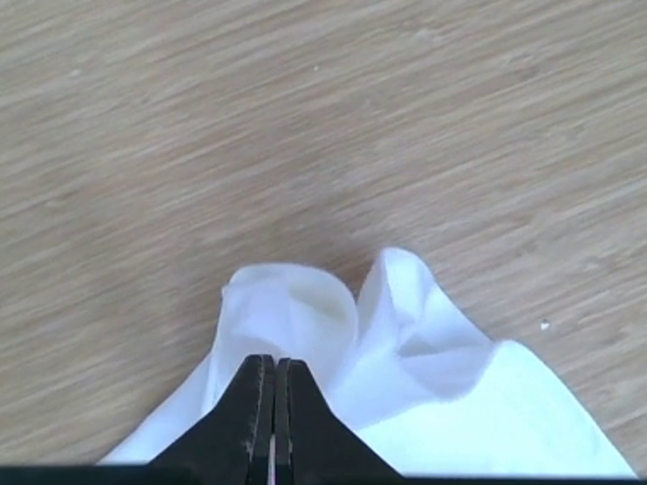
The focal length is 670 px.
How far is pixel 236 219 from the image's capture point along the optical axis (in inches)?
11.27

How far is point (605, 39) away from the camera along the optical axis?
311 millimetres

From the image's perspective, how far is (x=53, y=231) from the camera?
0.912 ft

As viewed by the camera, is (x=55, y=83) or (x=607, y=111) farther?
(x=607, y=111)

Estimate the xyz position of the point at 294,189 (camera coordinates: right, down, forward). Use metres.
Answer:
(-0.013, -0.023, 0.290)

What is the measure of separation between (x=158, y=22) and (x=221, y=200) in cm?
8.2

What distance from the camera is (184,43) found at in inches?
11.49

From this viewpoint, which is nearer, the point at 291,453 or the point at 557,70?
the point at 291,453

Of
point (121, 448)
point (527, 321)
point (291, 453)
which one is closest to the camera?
point (291, 453)

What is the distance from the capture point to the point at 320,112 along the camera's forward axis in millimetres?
295

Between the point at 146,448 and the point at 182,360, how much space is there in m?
0.040

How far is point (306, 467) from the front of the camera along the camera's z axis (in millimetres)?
82

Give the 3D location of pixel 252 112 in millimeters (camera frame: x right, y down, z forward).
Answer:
(-31, -56, 292)

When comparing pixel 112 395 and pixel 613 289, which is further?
pixel 613 289

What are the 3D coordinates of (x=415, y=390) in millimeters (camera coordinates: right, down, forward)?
(37, 61, 271)

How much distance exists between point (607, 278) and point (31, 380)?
254 millimetres

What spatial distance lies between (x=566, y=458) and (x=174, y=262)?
0.610 feet

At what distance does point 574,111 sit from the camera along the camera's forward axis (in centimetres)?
30.6

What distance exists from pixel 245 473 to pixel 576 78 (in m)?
0.277

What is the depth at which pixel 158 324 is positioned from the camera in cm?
27.8

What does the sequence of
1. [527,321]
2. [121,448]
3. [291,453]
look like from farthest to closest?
[527,321], [121,448], [291,453]

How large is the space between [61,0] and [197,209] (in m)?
0.108

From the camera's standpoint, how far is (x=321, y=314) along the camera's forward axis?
275 mm
